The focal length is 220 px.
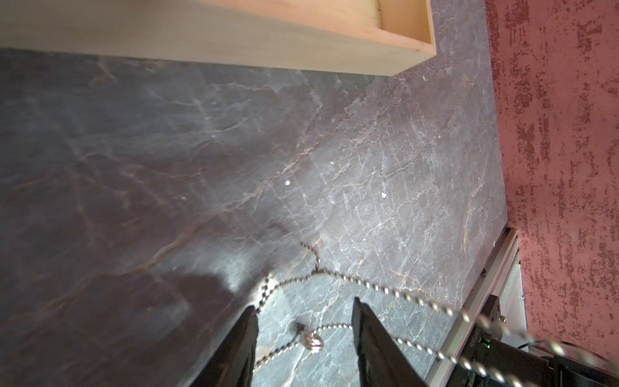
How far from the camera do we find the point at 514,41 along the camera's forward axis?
15.83 inches

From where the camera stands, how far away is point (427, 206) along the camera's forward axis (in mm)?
231

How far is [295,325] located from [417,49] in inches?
7.23

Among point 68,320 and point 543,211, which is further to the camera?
point 543,211

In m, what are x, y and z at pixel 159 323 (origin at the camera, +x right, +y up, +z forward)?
(-0.060, -0.050, 0.088)

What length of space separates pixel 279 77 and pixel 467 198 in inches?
12.20

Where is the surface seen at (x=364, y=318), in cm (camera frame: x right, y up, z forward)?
(2.2, -4.6, 8.4)

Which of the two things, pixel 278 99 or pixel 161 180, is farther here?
pixel 278 99

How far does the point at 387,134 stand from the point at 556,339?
2.166ft

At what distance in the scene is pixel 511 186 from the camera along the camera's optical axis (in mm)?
463

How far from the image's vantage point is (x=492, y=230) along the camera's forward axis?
37.4cm

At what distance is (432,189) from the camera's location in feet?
0.784

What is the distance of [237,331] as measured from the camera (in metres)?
0.078

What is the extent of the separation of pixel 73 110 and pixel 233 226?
0.069 m

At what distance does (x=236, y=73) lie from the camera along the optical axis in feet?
0.362

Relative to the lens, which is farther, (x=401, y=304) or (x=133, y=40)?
(x=401, y=304)

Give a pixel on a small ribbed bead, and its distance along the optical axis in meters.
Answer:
(312,342), 0.133 meters

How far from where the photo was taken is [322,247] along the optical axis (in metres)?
0.142

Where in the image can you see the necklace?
[368, 284]
